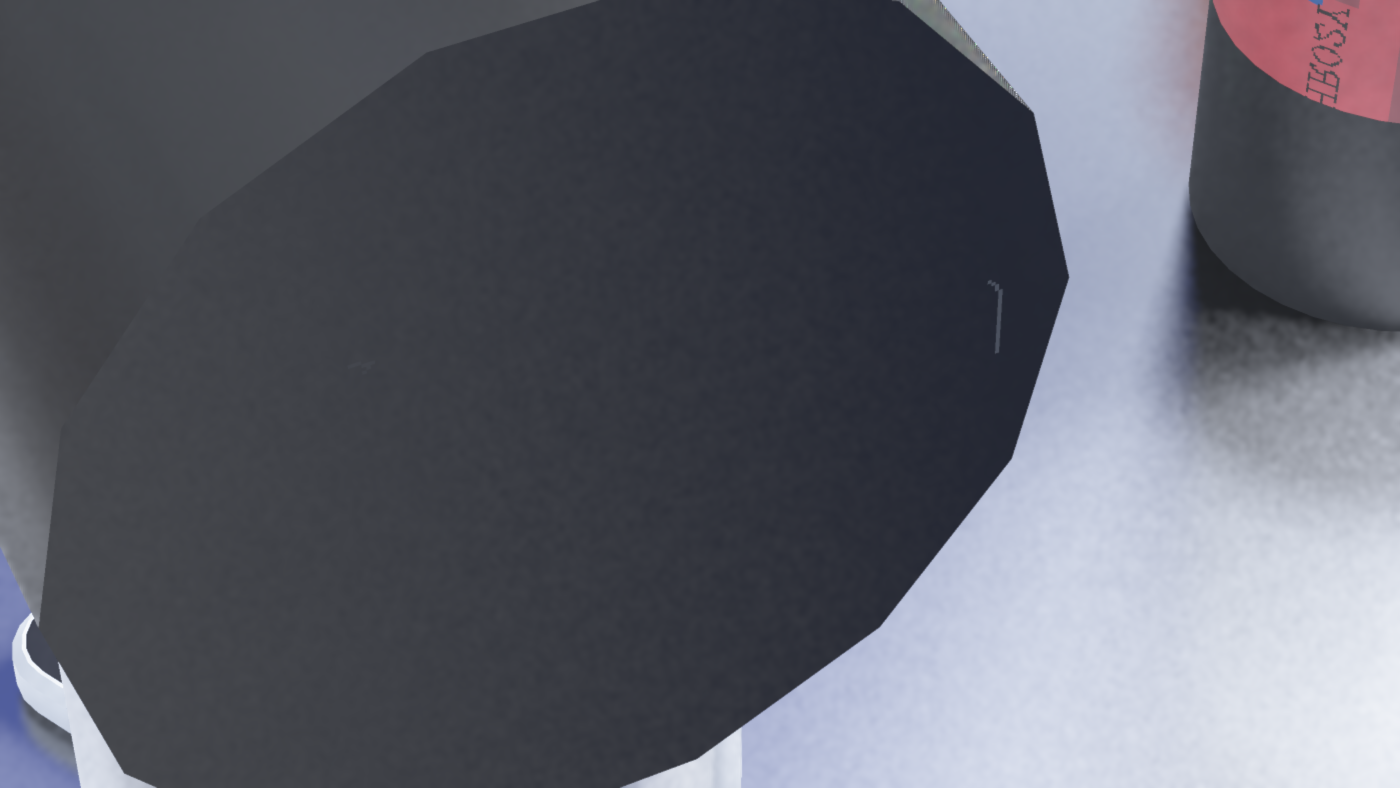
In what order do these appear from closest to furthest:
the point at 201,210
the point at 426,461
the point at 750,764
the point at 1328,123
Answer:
the point at 201,210 → the point at 426,461 → the point at 750,764 → the point at 1328,123

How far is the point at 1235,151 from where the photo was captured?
0.56 m

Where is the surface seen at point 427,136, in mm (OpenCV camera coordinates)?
(-18, -17, 256)

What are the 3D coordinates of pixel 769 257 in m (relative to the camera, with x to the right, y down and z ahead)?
(0.005, -0.010, 0.278)

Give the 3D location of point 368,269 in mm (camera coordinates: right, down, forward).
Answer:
(-23, -9, 261)

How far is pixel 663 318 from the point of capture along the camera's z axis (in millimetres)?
277

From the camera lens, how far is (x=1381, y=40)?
1.745 feet

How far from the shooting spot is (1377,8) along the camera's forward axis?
529 mm

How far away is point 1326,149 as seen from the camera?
549 millimetres

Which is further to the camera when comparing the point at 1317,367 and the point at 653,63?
the point at 1317,367

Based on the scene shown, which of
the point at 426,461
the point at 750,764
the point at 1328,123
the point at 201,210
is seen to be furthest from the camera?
the point at 1328,123

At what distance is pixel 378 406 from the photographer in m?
0.27

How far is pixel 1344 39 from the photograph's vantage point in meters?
0.54

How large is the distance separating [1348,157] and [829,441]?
0.885 ft

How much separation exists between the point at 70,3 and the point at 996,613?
279mm

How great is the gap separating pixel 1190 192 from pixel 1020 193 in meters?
0.31

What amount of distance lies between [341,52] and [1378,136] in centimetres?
31.4

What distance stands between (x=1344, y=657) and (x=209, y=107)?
0.30m

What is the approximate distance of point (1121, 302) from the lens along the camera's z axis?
0.57m

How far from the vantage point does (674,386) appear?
28.2 centimetres

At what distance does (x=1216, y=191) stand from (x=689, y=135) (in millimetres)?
318
